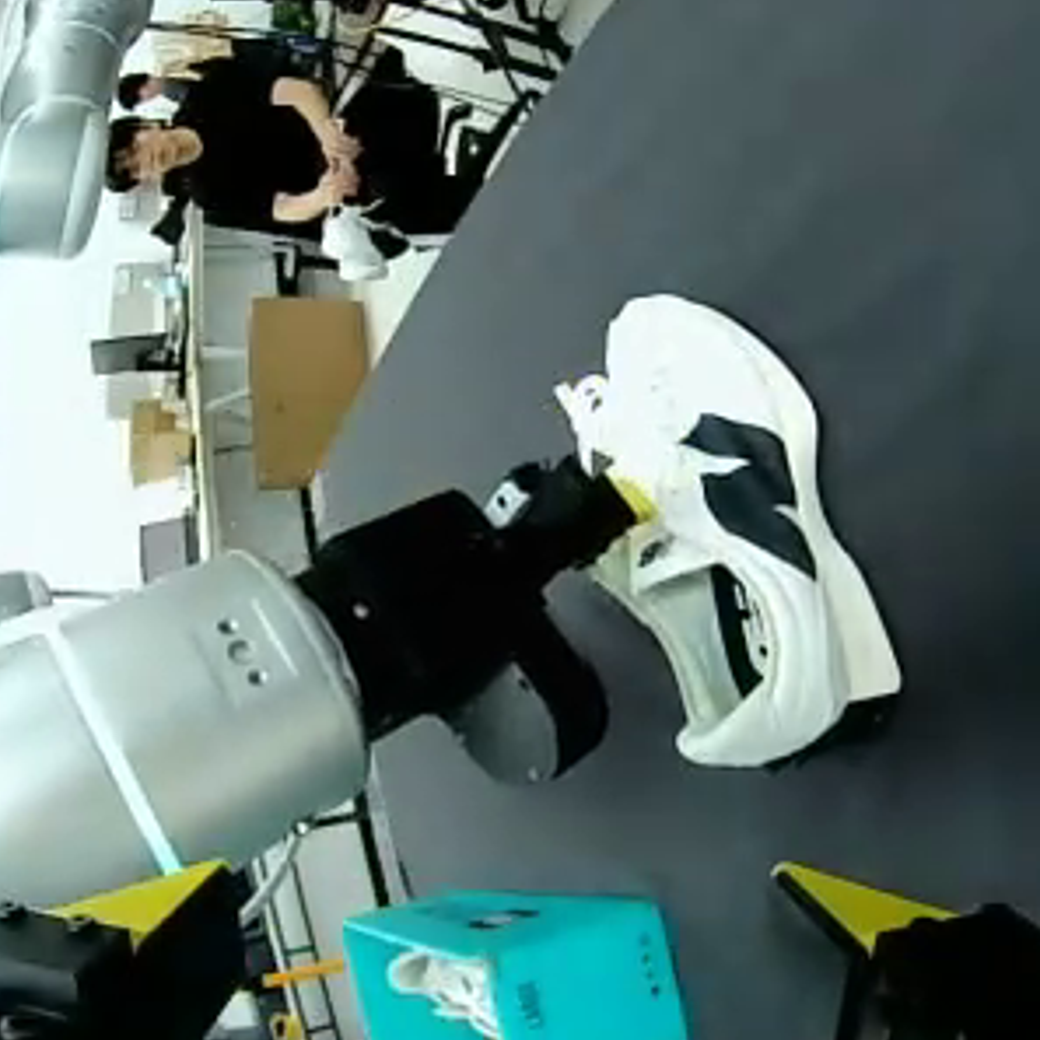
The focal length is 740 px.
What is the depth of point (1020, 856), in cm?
28.4
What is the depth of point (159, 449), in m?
3.084
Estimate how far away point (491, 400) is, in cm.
68.7
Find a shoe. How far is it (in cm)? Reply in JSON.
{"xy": [733, 565], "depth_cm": 33.9}
